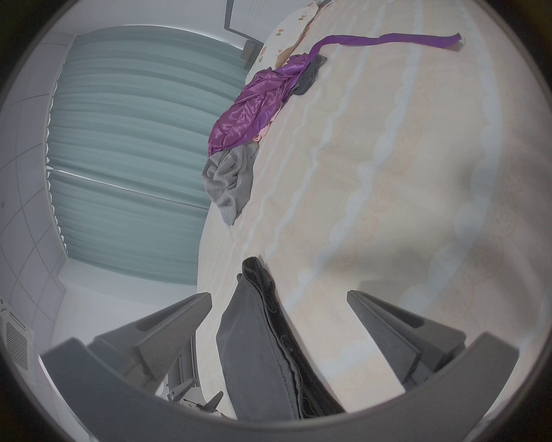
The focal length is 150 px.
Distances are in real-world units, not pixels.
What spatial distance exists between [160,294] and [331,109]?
9.706ft

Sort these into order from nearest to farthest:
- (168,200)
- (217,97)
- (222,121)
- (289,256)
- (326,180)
(326,180)
(289,256)
(222,121)
(217,97)
(168,200)

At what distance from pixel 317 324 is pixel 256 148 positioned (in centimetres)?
39.6

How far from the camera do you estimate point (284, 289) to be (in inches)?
6.51

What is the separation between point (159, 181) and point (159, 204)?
28.7 cm

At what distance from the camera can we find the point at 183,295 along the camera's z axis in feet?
6.995

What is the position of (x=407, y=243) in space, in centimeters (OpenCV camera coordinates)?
(8.1, 1.3, 7.2)

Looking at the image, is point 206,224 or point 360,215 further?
point 206,224

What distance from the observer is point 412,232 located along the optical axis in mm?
71

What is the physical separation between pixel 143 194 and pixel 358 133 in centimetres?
196.3

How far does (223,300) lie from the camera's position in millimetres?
361

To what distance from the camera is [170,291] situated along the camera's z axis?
2.051 metres

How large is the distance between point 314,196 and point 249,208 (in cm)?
19.3

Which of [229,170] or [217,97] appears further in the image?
[217,97]

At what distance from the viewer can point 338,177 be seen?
0.432ft

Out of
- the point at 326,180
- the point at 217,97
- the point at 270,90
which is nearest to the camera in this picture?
the point at 326,180

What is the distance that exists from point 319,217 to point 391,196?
0.068 metres

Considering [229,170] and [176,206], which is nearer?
[229,170]

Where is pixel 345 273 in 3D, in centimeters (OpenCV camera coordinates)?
(5.4, 4.1, 10.6)

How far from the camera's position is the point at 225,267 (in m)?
0.398

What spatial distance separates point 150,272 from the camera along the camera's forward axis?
1897 millimetres

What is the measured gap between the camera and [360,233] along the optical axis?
104 mm

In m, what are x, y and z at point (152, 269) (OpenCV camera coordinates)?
(-1.951, 0.767, 1.886)
